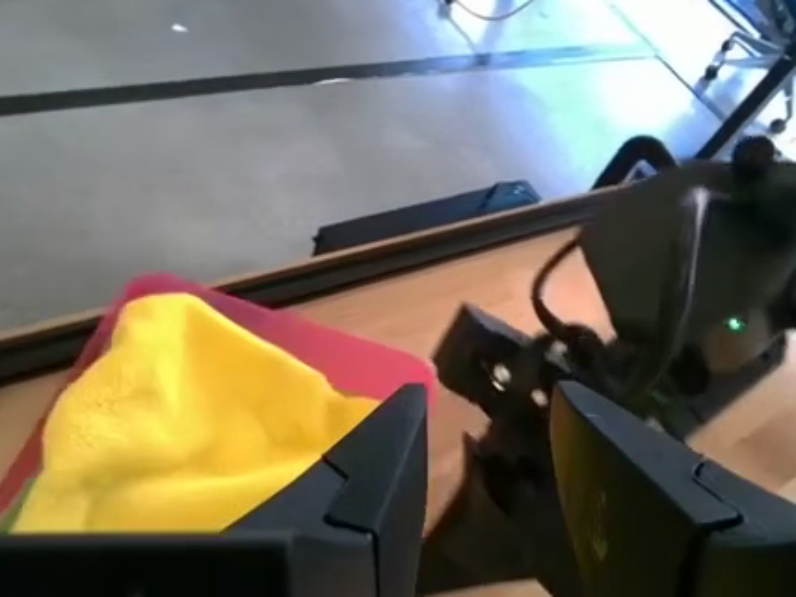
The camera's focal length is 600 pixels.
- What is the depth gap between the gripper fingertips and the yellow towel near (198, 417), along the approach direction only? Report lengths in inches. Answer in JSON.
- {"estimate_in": 6.8}
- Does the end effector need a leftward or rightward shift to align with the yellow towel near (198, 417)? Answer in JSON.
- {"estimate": "left"}
